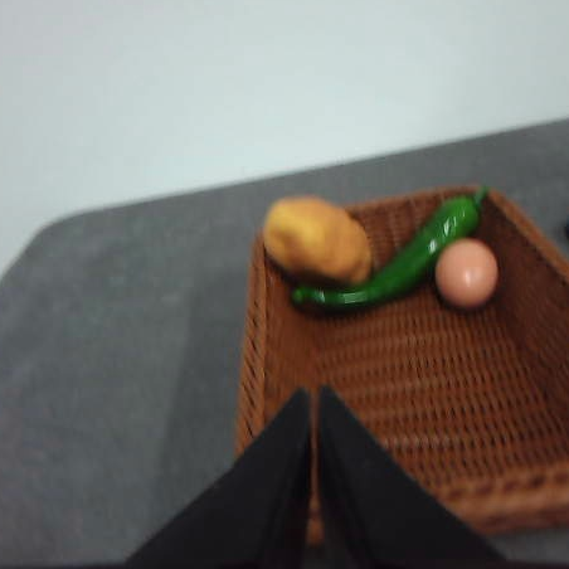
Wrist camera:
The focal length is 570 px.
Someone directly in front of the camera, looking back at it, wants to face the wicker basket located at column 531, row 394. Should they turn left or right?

left

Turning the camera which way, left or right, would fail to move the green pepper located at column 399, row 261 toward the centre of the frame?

left

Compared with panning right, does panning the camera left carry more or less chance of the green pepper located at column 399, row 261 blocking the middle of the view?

less

